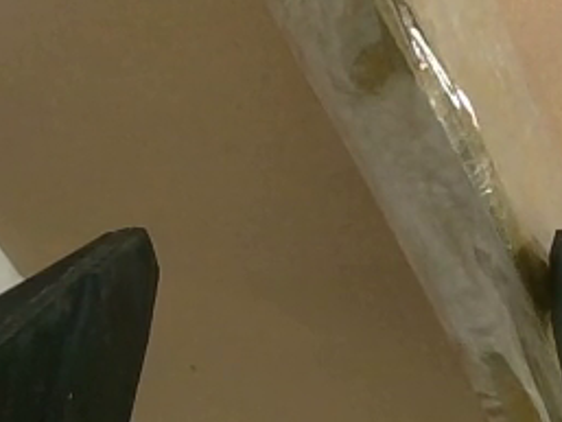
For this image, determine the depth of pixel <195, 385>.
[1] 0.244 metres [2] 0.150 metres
1
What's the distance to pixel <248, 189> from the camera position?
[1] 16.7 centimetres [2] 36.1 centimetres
1
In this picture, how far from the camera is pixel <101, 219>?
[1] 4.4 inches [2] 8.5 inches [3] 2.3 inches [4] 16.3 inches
2
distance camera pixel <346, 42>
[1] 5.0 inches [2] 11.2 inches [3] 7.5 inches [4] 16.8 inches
1
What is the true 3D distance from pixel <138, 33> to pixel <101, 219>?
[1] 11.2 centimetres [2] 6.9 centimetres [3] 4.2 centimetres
2
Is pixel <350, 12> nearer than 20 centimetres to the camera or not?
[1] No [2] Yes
2
